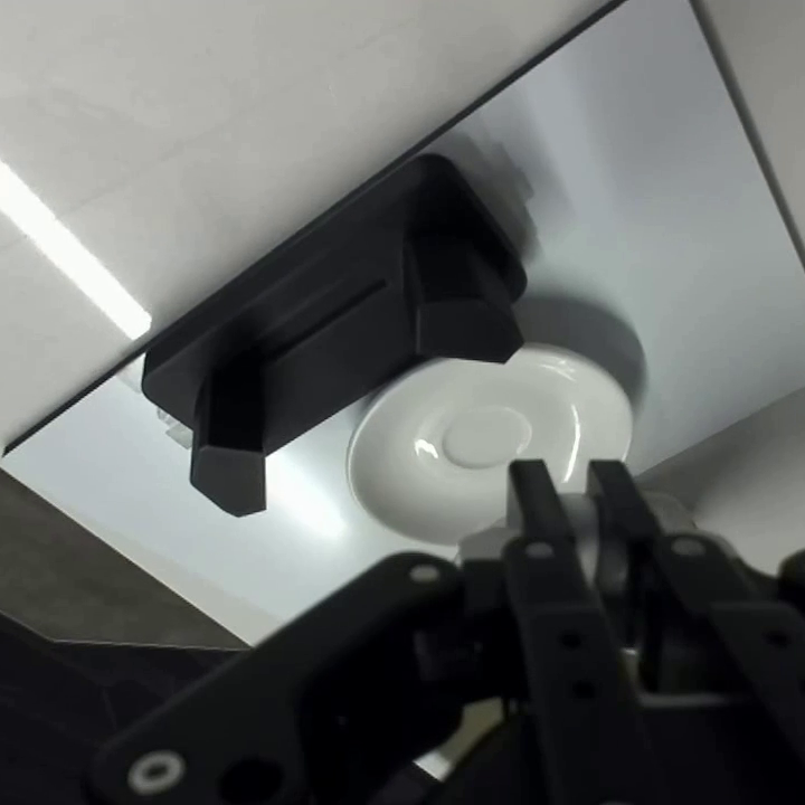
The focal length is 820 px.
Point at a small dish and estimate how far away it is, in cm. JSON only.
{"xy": [467, 415], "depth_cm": 33.1}
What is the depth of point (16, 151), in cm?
24.6
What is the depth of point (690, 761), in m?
0.086
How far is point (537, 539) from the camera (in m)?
0.129
